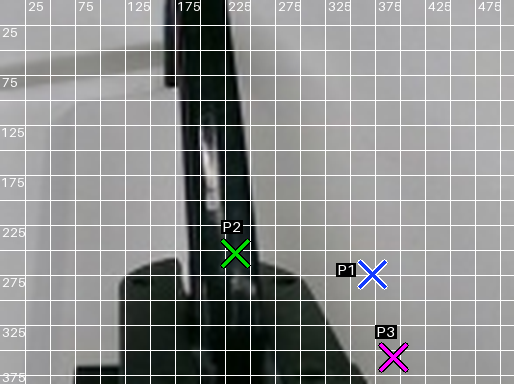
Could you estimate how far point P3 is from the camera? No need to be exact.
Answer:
0.15 m
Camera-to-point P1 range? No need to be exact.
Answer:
0.17 m
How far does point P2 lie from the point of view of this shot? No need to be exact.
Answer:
0.08 m
